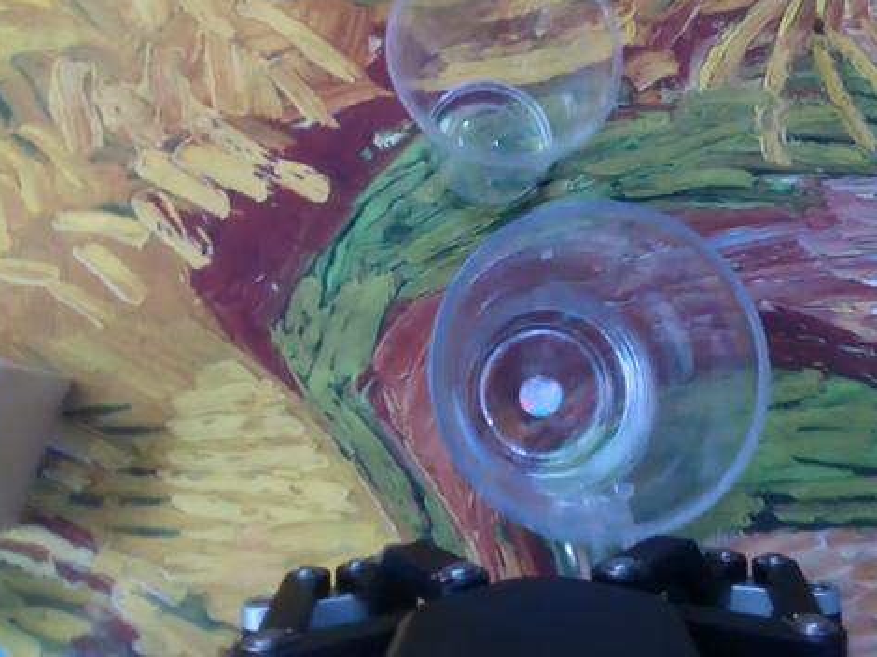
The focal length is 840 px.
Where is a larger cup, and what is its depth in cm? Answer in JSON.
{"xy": [502, 51], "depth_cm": 36.5}
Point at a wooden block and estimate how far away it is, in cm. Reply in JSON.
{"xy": [10, 396], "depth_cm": 27.5}
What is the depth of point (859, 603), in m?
0.353
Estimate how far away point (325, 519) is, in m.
0.325
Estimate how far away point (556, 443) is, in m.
0.338
